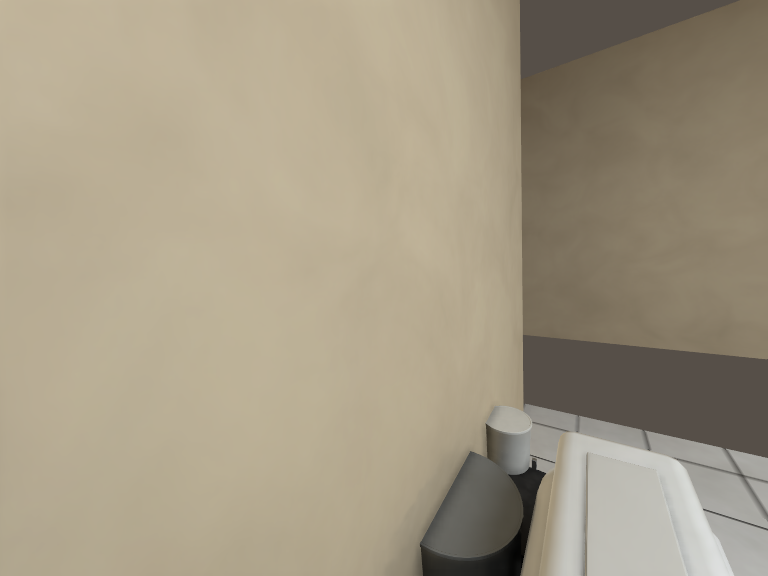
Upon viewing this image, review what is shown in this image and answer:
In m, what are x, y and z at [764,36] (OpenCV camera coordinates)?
(2.736, -1.808, 2.094)

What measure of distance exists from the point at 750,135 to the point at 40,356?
3.802 metres

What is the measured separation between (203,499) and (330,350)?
0.213 m

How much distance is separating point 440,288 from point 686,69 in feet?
10.718

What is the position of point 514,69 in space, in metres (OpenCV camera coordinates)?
(0.643, -1.076, 1.434)

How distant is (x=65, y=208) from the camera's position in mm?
214

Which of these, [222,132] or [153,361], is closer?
[153,361]

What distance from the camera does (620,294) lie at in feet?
9.130

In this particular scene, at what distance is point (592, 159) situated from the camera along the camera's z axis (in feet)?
9.017

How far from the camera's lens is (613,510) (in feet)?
1.698

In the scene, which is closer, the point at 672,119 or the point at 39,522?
the point at 39,522

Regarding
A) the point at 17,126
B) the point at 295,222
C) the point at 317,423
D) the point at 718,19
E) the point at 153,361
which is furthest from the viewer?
the point at 718,19

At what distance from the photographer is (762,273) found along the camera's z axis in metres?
2.266

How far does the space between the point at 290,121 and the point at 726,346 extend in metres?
3.696

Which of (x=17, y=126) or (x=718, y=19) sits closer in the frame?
(x=17, y=126)

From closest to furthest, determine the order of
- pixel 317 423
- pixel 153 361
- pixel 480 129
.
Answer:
pixel 153 361 < pixel 317 423 < pixel 480 129

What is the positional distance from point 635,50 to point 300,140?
11.713 ft

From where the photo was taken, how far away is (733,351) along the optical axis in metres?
2.418

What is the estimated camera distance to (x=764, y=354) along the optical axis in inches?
91.49

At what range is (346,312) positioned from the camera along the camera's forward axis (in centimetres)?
46.6

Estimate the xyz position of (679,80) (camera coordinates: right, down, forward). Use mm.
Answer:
(2394, -1681, 2359)

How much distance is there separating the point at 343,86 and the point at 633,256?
3254 mm

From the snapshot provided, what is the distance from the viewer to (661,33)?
93.55 inches
